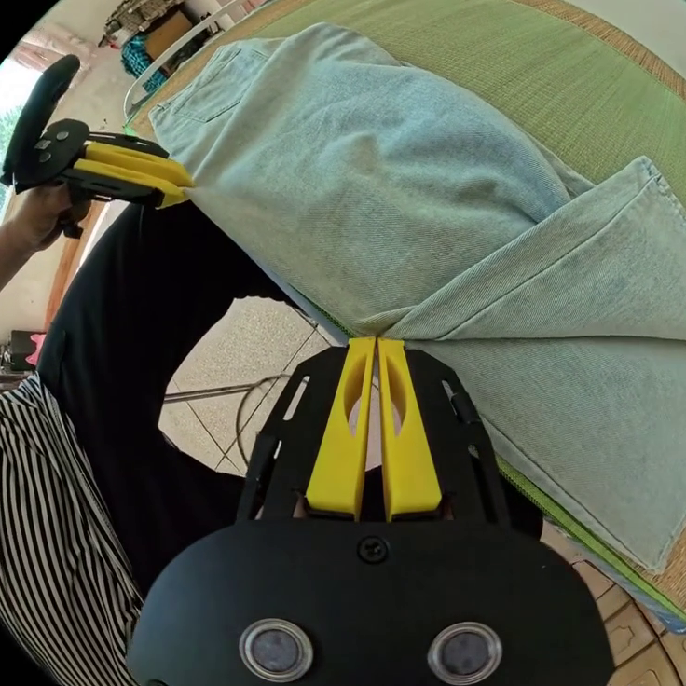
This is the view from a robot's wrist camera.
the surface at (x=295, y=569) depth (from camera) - 40 millimetres.
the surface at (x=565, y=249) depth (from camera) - 114 millimetres.
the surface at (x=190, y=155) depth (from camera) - 260 millimetres.
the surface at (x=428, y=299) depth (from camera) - 150 millimetres.
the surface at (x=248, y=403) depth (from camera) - 956 millimetres.
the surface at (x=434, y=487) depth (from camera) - 59 millimetres.
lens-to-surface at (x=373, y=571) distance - 39 millimetres.
